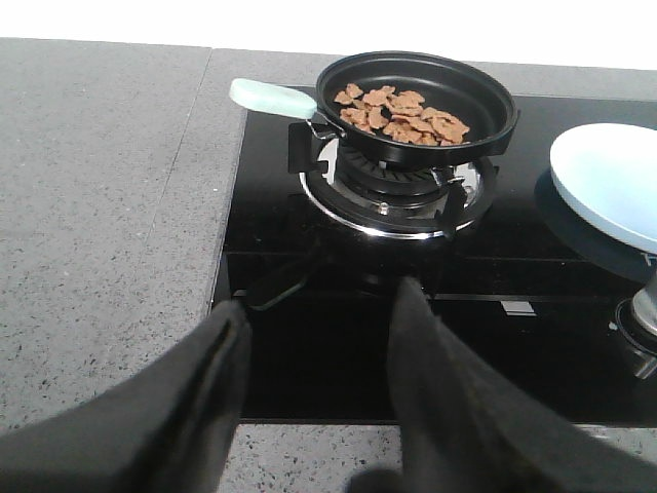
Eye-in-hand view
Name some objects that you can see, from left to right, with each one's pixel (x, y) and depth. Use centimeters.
1. brown food piece: [342, 98]; 44.3 cm
2. brown food piece: [352, 90]; 45.1 cm
3. brown food piece: [354, 116]; 41.8 cm
4. brown food piece: [375, 97]; 43.8 cm
5. brown food piece: [376, 120]; 41.8 cm
6. brown food piece: [398, 101]; 43.8 cm
7. brown food piece: [415, 97]; 45.4 cm
8. brown food piece: [415, 111]; 42.7 cm
9. brown food piece: [427, 139]; 40.2 cm
10. brown food piece: [430, 112]; 43.2 cm
11. brown food piece: [446, 129]; 41.5 cm
12. black frying pan: [462, 89]; 45.9 cm
13. black gas stove: [532, 288]; 38.7 cm
14. white plate: [607, 173]; 50.4 cm

